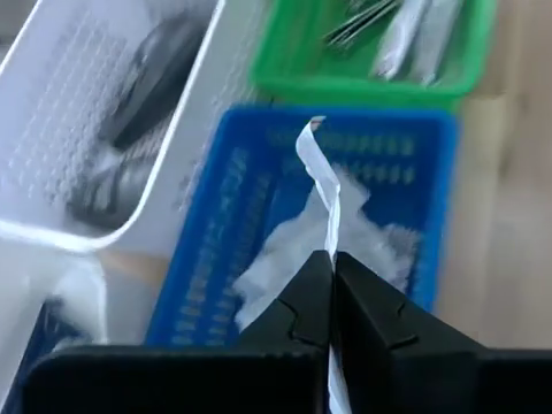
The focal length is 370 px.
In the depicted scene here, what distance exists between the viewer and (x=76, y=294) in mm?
254

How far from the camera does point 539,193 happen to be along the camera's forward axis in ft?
0.580

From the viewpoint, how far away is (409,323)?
64 millimetres

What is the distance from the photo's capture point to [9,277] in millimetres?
241

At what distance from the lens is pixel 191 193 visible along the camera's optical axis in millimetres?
182

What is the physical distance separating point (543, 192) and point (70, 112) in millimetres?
298

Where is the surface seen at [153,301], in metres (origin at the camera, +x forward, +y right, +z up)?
(0.172, -0.055, -0.043)

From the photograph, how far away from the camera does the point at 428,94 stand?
157 mm

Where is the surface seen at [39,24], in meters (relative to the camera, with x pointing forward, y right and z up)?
(0.247, -0.151, 0.117)

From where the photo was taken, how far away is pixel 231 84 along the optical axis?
0.645ft

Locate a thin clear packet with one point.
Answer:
(322, 184)

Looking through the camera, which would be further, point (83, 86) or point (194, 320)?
point (83, 86)

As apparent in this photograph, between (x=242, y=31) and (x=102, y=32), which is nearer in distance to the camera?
(x=242, y=31)

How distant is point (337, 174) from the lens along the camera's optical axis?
20.2 cm

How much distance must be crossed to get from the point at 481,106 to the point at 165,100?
20.2 centimetres

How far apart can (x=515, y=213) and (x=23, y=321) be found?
0.302m

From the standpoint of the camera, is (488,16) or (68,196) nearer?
(488,16)

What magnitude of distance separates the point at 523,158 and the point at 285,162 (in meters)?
0.127
